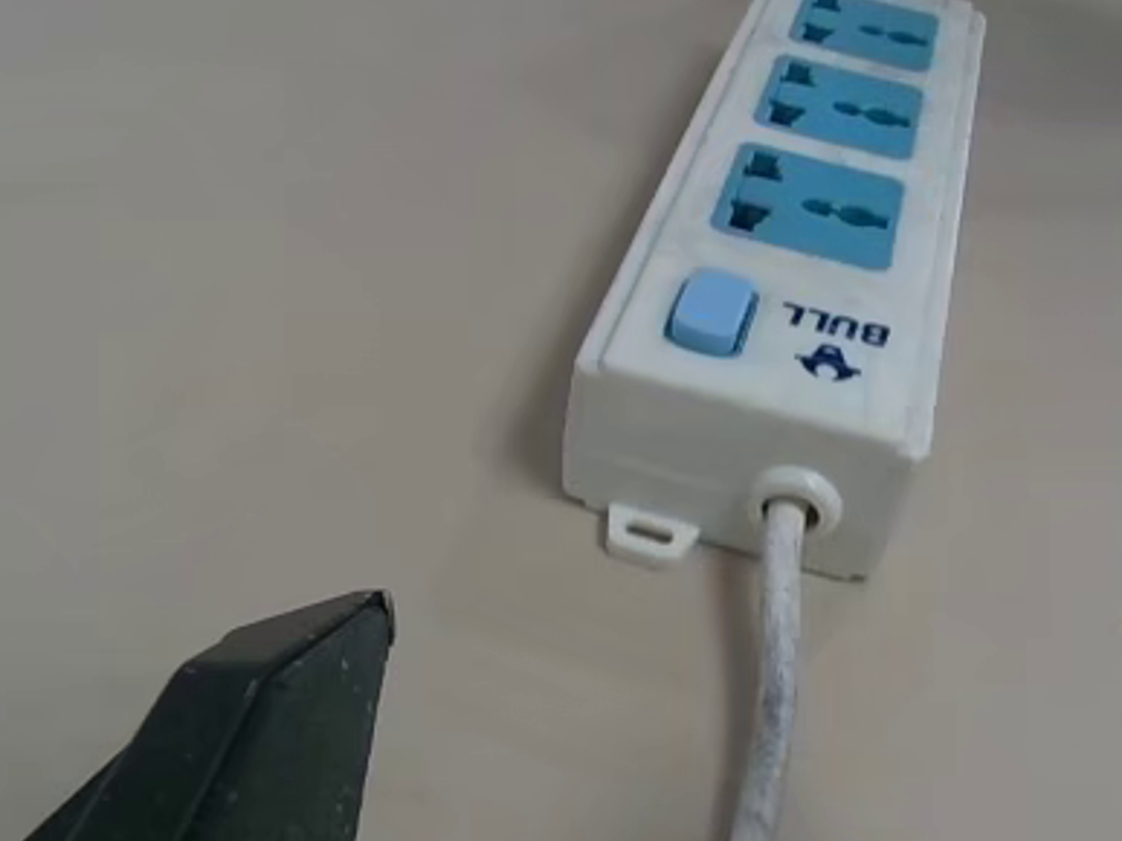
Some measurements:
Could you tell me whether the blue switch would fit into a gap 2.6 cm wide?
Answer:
Yep
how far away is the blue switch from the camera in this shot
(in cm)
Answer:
17.7 cm
